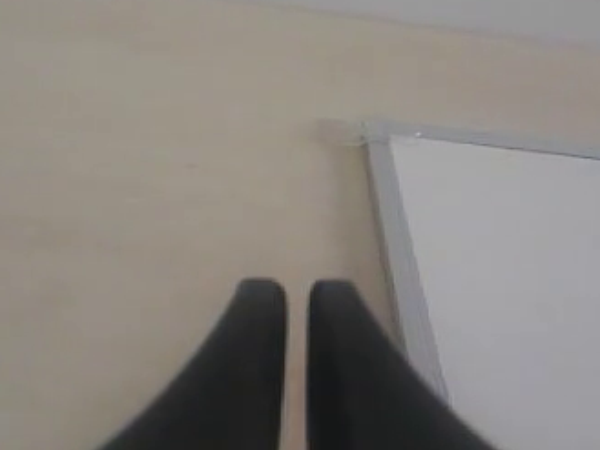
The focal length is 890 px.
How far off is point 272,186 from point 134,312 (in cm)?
12.0

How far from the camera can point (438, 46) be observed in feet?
2.157

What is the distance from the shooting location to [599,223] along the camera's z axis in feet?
1.653

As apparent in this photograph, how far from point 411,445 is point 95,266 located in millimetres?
347

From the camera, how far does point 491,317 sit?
427mm

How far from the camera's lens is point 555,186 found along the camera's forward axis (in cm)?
52.6

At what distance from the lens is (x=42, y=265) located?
16.13 inches

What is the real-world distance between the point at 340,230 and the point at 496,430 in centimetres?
13.4

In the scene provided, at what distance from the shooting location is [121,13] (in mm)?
620

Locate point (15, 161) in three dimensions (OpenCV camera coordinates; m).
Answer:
(-0.147, -0.033, 0.467)

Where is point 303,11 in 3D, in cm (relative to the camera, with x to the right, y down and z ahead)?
(0.3, -16.1, 66.8)

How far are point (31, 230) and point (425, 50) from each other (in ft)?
1.106

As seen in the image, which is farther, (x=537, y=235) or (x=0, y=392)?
(x=537, y=235)

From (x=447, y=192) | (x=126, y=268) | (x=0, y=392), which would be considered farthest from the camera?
(x=447, y=192)

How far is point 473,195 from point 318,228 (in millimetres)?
101

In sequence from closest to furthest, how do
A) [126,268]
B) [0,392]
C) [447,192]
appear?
[0,392], [126,268], [447,192]

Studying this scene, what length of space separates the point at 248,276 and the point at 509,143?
0.217m

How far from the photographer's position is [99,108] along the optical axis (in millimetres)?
519

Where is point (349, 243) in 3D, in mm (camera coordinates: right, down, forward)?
(25, 9, 456)

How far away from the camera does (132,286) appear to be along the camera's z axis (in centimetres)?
40.8

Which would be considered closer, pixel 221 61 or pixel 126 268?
pixel 126 268

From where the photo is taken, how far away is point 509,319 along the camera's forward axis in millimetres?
428
